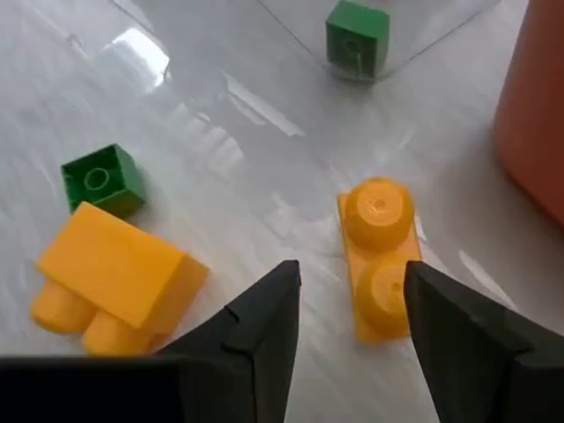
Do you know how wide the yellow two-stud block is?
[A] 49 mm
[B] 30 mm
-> [B]
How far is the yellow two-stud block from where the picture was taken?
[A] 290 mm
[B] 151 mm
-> [B]
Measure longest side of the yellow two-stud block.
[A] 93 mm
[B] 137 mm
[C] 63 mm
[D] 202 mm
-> [C]
